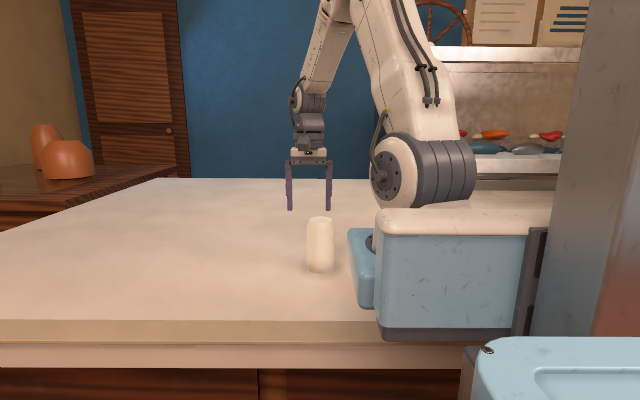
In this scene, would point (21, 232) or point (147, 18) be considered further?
point (147, 18)

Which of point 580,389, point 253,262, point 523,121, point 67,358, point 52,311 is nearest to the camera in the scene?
point 580,389

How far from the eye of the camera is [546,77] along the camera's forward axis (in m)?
2.355

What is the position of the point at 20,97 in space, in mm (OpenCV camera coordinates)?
(-2444, -837, 2655)

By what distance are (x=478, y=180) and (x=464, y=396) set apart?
1692 mm

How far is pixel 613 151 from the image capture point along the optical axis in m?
0.217

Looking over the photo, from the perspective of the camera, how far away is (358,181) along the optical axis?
6.737 ft

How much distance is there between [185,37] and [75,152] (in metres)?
1.729

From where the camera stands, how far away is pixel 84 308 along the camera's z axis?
648 millimetres

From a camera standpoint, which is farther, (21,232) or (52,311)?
(21,232)

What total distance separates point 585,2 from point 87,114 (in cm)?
469.8

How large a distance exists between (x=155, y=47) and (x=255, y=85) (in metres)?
0.944

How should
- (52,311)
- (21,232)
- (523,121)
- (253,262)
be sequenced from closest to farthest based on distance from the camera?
1. (52,311)
2. (253,262)
3. (21,232)
4. (523,121)

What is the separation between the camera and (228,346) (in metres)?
0.564

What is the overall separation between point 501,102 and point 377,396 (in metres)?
2.382

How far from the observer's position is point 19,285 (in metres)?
0.736

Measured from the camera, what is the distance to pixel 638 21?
0.659 ft

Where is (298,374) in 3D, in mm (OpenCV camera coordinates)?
(-44, 361, 673)

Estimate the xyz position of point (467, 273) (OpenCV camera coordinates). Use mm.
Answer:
(137, 68, 303)

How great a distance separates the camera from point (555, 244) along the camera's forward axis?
27.0cm

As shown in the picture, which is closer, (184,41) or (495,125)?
(495,125)

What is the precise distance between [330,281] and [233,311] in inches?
9.18

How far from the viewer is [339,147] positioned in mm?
3238
